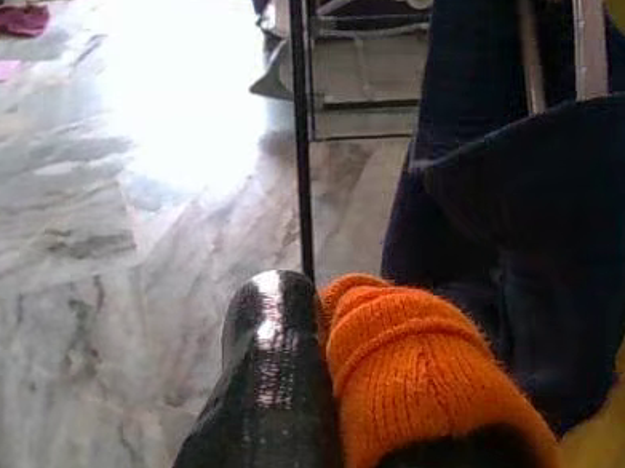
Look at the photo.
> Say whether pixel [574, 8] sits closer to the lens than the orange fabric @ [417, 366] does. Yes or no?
no
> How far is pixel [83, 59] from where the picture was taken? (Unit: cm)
183.9
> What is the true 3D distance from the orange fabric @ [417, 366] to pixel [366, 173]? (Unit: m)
1.337
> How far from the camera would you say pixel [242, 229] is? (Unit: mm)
1263
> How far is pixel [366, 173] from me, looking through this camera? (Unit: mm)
1387
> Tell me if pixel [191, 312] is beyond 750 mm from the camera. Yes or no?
yes
